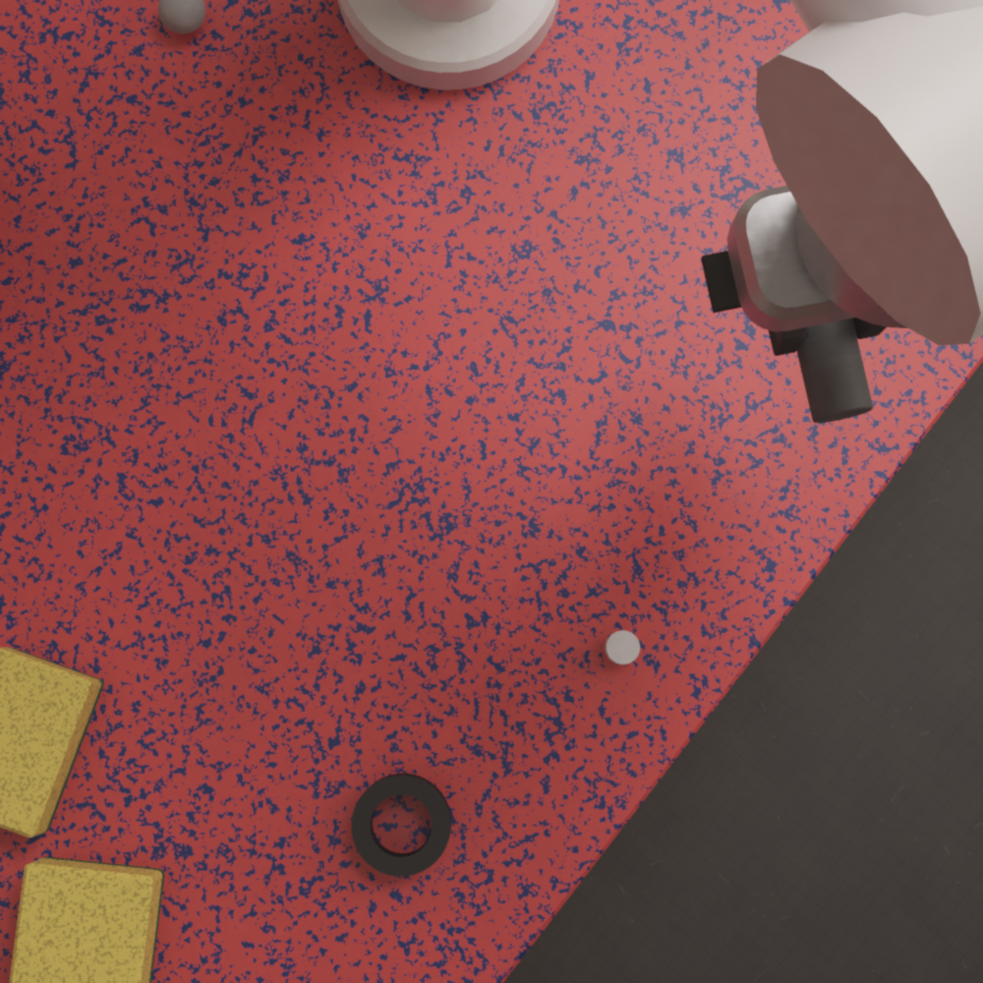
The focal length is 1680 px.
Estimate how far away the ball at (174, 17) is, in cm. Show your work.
True size ≈ 2.4 cm
Edge pixels: (159, 17), (203, 17)
Size in pixels = 203 - 159 = 44 px
Distance = focal length * true size / size in pixels = 1680 * 2.4 / 44 = 91.6 cm
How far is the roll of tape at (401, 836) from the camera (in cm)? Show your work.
True size ≈ 5.2 cm
Edge pixels: (401, 774), (401, 876)
Size in pixels = 876 - 774 = 102 px
Distance = focal length * true size / size in pixels = 1680 * 5.2 / 102 = 85.6 cm
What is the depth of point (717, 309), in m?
0.618
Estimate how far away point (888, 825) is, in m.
1.577
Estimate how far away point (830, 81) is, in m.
0.428
